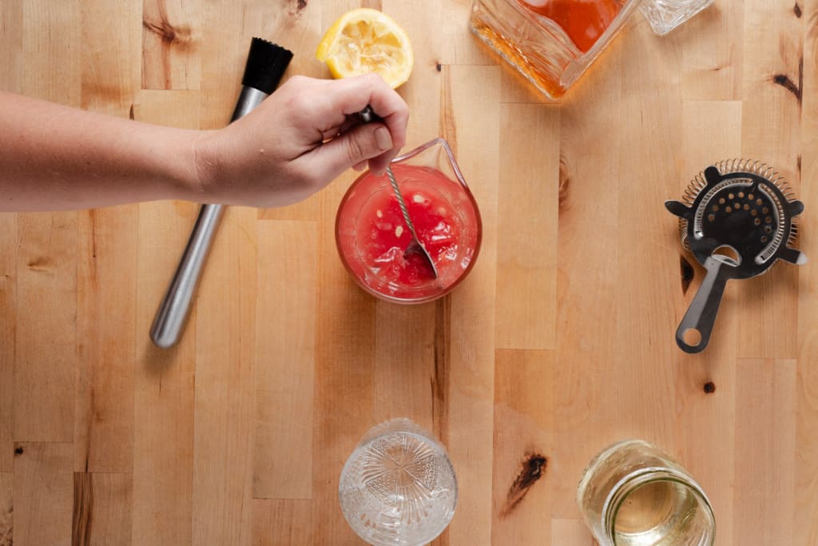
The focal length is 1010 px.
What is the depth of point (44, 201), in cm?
63.1
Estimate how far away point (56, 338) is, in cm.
72.2
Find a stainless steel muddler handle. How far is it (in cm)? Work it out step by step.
Pixel: (209, 214)
Edge pixels: (160, 347), (271, 42)
Span in pixels = sqrt((271 - 160)^2 + (347 - 42)^2) = 325 px
Physical span: about 22.7 cm
Depth = focal length * physical span / span in pixels = 1010 * 22.7 / 325 = 70.5 cm
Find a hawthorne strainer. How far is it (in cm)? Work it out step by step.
Pixel: (732, 235)
Edge pixels: (684, 351), (761, 163)
Span in pixels = sqrt((761 - 684)^2 + (351 - 163)^2) = 203 px
Physical span: about 14.2 cm
Depth = focal length * physical span / span in pixels = 1010 * 14.2 / 203 = 70.7 cm
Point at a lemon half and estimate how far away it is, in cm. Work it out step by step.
Pixel: (367, 46)
Edge pixels: (322, 37), (414, 57)
Span in pixels = sqrt((414 - 322)^2 + (57 - 37)^2) = 94 px
Physical span: about 6.5 cm
Depth = focal length * physical span / span in pixels = 1010 * 6.5 / 94 = 69.8 cm
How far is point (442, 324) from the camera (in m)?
0.719
